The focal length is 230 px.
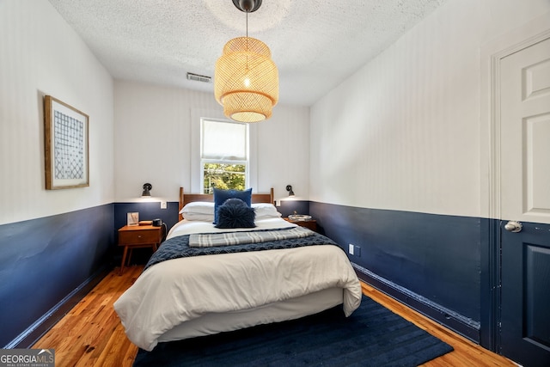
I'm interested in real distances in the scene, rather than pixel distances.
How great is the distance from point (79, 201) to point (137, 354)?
1643mm

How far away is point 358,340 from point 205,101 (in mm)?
3628

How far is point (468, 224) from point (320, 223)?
2.22 m

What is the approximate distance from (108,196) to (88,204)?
22.4 inches

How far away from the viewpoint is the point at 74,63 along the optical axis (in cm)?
226

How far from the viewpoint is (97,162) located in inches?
108

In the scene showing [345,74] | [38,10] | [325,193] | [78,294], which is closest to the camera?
[38,10]

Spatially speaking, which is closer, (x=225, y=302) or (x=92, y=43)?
(x=225, y=302)

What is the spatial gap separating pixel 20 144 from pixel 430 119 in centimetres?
322

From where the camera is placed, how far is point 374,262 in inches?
106

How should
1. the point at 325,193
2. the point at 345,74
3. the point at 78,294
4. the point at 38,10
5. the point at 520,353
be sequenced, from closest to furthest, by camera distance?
1. the point at 520,353
2. the point at 38,10
3. the point at 78,294
4. the point at 345,74
5. the point at 325,193

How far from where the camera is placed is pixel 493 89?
5.26 feet

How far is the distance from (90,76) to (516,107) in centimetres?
391

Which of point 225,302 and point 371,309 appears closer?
point 225,302

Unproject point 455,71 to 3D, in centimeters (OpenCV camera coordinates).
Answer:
(146, -91, 185)

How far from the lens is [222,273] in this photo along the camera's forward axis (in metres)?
1.64

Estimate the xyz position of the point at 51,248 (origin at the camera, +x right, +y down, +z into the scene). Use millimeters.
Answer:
(-1850, 542, 1891)

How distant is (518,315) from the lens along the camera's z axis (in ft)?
4.92

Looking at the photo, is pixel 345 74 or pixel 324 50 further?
pixel 345 74

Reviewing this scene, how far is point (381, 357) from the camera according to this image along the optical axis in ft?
5.11

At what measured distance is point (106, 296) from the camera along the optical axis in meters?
2.39

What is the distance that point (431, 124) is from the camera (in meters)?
2.04

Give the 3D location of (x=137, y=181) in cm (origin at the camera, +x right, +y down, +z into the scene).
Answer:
(-203, -3, 338)
